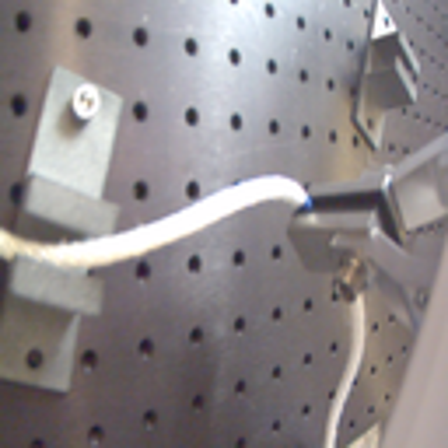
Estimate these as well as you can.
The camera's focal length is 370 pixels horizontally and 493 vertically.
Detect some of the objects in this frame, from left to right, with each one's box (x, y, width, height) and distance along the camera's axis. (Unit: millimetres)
gray metal bracket: [0, 66, 122, 326], 121 mm
silver screw: [74, 84, 28, 38], 127 mm
gray metal bracket: [354, 0, 66, 150], 219 mm

